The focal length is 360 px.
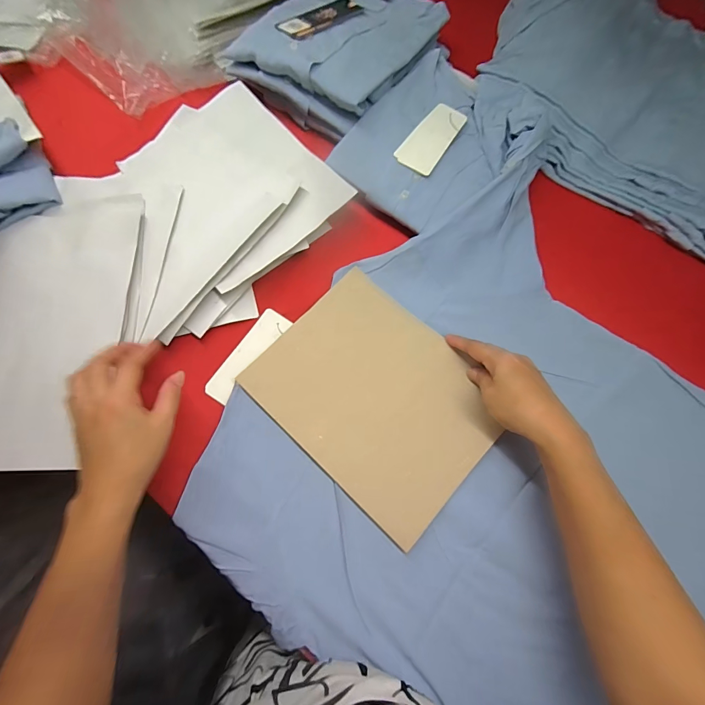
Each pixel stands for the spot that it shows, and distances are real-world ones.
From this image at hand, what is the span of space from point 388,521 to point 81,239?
0.494 meters

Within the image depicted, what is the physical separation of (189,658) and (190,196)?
1092mm

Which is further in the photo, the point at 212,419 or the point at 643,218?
the point at 643,218

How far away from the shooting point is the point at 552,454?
30.3 cm

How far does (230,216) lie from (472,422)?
0.374m

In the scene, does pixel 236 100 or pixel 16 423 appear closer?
pixel 16 423

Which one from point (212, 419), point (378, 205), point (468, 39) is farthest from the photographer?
point (468, 39)

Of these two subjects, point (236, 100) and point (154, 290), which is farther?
point (236, 100)

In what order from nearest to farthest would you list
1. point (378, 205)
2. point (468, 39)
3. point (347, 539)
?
point (347, 539) → point (378, 205) → point (468, 39)

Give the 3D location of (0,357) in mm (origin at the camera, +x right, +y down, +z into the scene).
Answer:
(-403, 5, 409)

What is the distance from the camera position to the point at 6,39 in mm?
573

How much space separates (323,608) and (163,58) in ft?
2.398

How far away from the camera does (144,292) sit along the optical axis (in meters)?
0.418

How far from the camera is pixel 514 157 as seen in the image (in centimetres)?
45.4

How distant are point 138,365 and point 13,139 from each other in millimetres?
368

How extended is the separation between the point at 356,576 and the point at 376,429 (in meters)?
0.142

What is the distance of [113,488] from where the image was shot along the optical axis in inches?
11.29

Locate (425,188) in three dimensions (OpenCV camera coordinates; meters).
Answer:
(0.091, -0.206, 0.447)

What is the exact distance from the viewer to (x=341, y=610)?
1.118 ft

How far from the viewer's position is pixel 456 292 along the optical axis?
43.8cm

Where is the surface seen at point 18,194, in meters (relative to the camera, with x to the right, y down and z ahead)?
(-0.411, -0.194, 0.439)

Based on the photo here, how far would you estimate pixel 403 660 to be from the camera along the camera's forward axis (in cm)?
32.7

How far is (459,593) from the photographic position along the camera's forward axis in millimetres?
349
